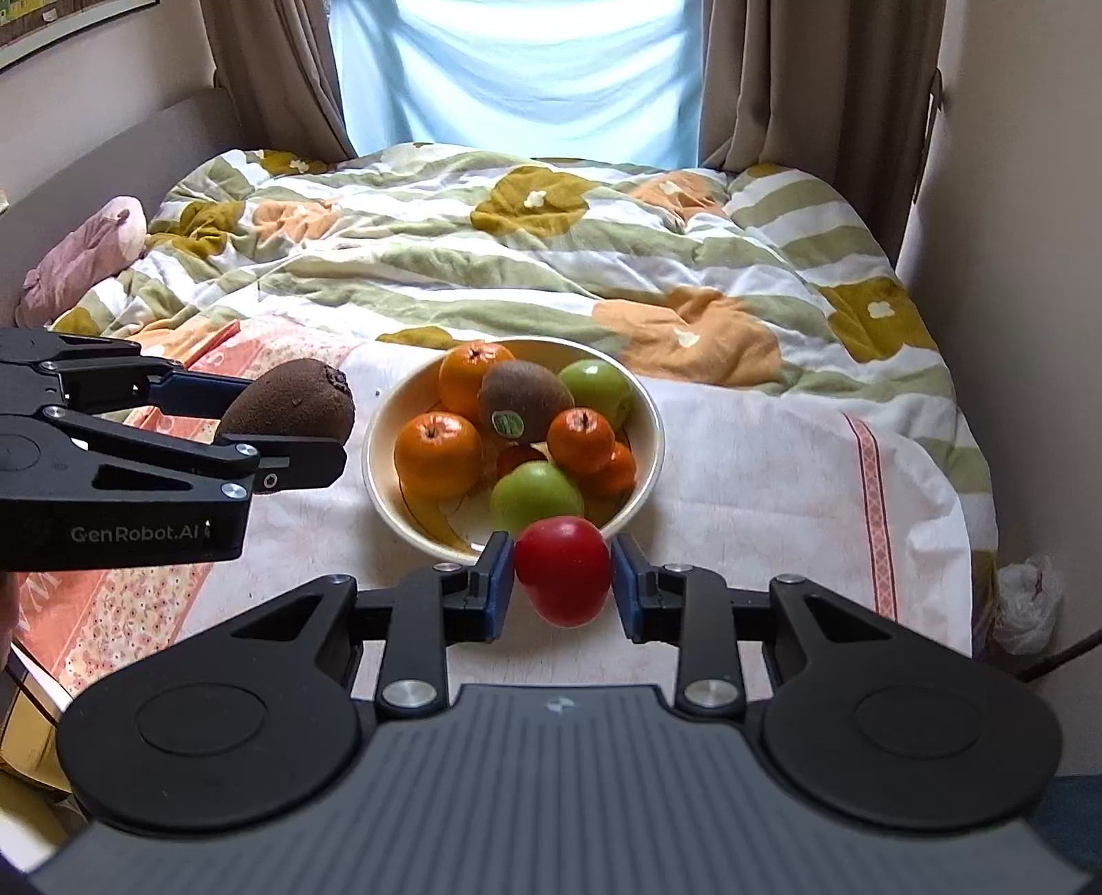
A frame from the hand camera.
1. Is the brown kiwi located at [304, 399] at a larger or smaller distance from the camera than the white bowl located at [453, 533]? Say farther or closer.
Closer
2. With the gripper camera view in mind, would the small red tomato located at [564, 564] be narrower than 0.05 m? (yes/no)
Yes
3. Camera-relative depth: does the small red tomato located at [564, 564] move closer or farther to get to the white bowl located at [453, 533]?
Farther
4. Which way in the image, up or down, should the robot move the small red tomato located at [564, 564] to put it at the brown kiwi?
Up
